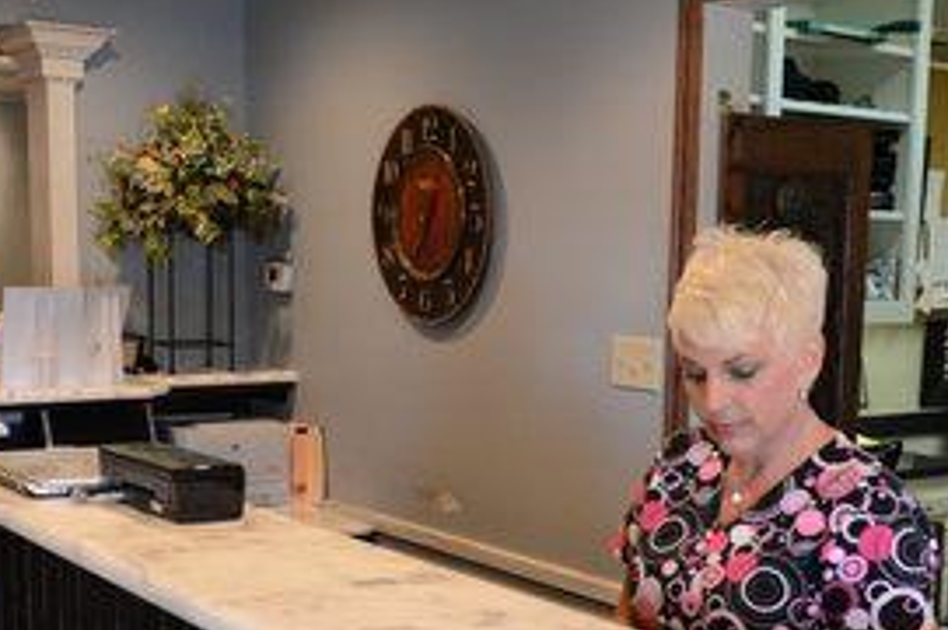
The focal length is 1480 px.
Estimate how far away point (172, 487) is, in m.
2.008
